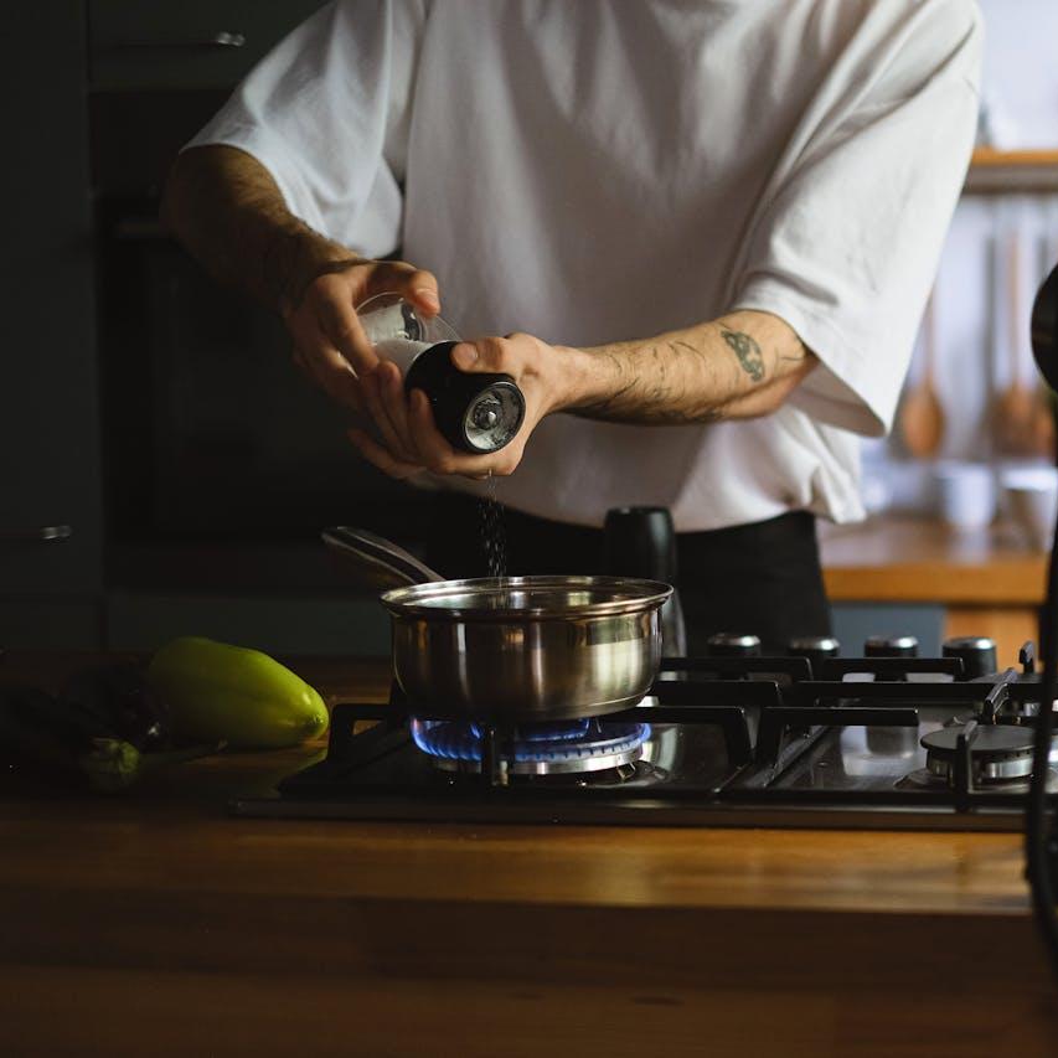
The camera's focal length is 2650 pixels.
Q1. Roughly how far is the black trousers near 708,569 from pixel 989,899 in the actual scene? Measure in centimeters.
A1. 85.6

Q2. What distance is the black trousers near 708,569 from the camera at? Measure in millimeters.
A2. 1997

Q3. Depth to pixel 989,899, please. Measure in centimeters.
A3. 116.4

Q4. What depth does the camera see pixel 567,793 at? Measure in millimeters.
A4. 1310

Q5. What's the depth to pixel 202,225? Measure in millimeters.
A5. 1878

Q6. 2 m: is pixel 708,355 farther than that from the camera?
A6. nope

